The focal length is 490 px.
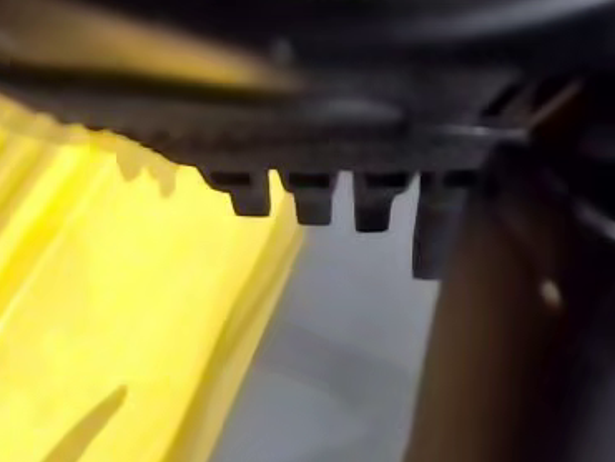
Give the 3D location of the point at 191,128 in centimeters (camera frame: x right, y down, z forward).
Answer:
(-1.4, -1.2, 6.3)

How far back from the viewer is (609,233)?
4.3cm

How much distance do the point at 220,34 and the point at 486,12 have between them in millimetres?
25

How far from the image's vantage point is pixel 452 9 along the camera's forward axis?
0.045m

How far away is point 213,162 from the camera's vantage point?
8.0cm

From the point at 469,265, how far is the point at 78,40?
48mm

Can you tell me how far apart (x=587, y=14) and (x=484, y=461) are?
0.152 ft

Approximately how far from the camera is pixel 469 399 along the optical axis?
5.5 cm

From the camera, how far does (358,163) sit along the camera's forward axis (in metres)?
0.076

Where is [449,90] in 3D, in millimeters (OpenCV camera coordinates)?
(15, -14, 51)

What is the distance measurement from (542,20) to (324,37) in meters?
0.020

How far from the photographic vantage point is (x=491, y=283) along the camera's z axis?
0.173 feet

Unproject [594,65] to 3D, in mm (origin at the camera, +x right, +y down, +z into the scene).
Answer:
(28, -16, 48)

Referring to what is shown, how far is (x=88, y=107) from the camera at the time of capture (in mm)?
61

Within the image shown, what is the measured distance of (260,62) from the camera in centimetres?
5.1

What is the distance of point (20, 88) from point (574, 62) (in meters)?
0.059

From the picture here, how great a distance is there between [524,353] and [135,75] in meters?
0.050

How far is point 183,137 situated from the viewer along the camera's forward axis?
66 mm
